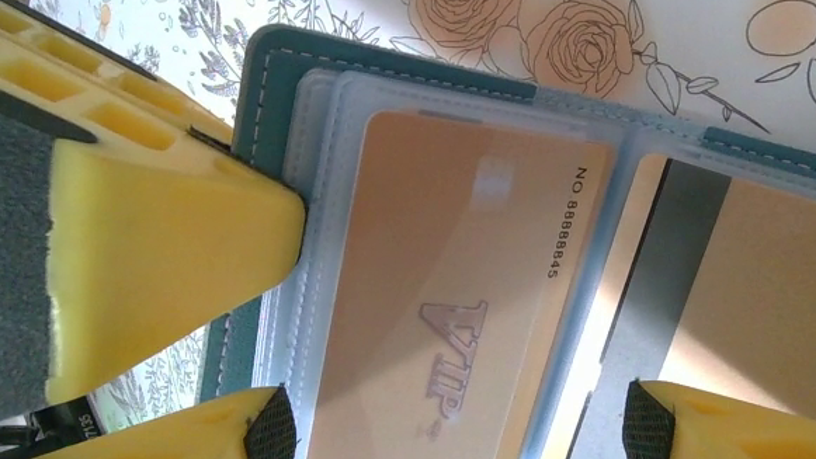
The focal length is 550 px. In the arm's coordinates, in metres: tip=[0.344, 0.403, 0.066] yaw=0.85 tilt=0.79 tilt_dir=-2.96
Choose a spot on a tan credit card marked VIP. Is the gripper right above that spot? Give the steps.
Tan credit card marked VIP: pixel (450, 326)
Going straight down, the gripper lands at: (576, 352)
Error right in the image ≈ -0.012 m
Error up in the image ≈ 0.011 m
Image right, in the arm's axes = (cos(yaw), sin(yaw)) = (cos(0.85), sin(0.85)) = (0.660, 0.751)
Image up, in the arm's axes = (-sin(yaw), cos(yaw)) = (-0.751, 0.660)
Move = error right × image right + error up × image up = -0.012 × (0.660, 0.751) + 0.011 × (-0.751, 0.660) = (-0.016, -0.002) m
New position = tip + move = (0.344, 0.403) + (-0.016, -0.002) = (0.328, 0.401) m
Length of the move = √((-0.016)² + (-0.002)²) = 0.016 m
Lined up (within 0.02 m)? 0.016 < 0.02, so yes
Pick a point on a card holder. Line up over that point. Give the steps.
Card holder: pixel (273, 75)
Going straight down, the gripper lands at: (576, 352)
Error right in the image ≈ -0.017 m
Error up in the image ≈ 0.056 m
Image right, in the arm's axes = (cos(yaw), sin(yaw)) = (cos(0.85), sin(0.85)) = (0.660, 0.751)
Image up, in the arm's axes = (-sin(yaw), cos(yaw)) = (-0.751, 0.660)
Move = error right × image right + error up × image up = -0.017 × (0.660, 0.751) + 0.056 × (-0.751, 0.660) = (-0.053, 0.024) m
New position = tip + move = (0.344, 0.403) + (-0.053, 0.024) = (0.291, 0.427) m
Length of the move = √((-0.053)² + 0.024²) = 0.058 m
Lined up before the move (within 0.02 m)? 0.058 ≥ 0.02, so no
